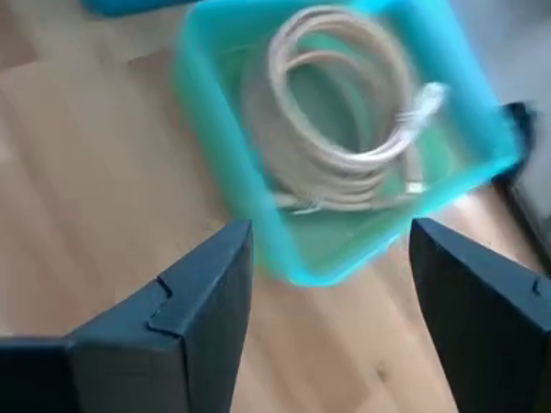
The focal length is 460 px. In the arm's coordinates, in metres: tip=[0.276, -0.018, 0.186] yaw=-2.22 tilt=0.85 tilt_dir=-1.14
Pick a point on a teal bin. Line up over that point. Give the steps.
Teal bin: at (312, 247)
Where the gripper would land: (151, 293)
Error right in the picture ≈ 0.114 m
Error up in the picture ≈ 0.038 m
Picture right, in the arm's axes = (cos(yaw), sin(yaw)) = (cos(-2.22), sin(-2.22)) = (-0.605, -0.797)
Picture up, in the arm's axes = (-sin(yaw), cos(yaw)) = (0.797, -0.605)
Move = error right × picture right + error up × picture up = 0.114 × (-0.605, -0.797) + 0.038 × (0.797, -0.605) = (-0.039, -0.114) m
Target = tip + move = (0.276, -0.018) + (-0.039, -0.114) = (0.237, -0.132) m
Length of the move = √((-0.039)² + (-0.114)²) = 0.120 m
Lined up before the move (within 0.02 m)? 0.120 ≥ 0.02, so no
